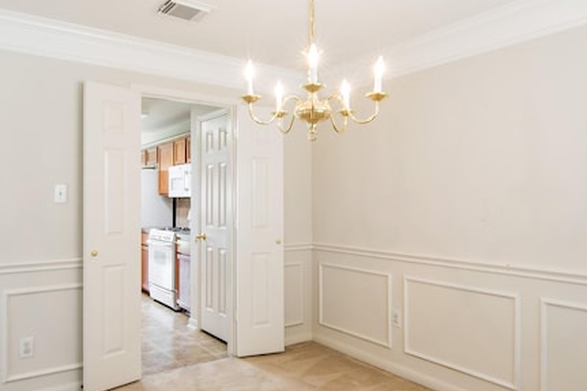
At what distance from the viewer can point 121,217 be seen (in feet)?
10.2

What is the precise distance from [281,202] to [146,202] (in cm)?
337

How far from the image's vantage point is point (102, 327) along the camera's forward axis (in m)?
2.98

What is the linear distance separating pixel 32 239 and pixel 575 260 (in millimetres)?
3253

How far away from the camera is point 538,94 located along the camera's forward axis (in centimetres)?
274

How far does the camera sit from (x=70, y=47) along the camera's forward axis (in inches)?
118

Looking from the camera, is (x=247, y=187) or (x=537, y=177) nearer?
(x=537, y=177)

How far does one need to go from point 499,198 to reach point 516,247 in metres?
0.32

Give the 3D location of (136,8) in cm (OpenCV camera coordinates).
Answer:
(-95, -112, 271)

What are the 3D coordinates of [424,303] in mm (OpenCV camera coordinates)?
(933, 779, 3289)

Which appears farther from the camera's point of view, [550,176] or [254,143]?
[254,143]

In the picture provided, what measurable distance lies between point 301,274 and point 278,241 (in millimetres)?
488

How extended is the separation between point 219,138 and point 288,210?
943 mm

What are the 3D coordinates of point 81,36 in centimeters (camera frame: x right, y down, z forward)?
(-144, -107, 300)

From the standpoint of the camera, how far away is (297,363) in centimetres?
361

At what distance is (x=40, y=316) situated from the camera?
9.32 ft

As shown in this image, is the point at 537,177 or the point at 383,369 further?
the point at 383,369

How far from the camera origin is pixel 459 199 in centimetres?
310

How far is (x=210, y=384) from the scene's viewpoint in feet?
10.3

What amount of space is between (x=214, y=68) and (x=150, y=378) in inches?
96.3

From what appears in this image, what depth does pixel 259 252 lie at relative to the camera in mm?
3835
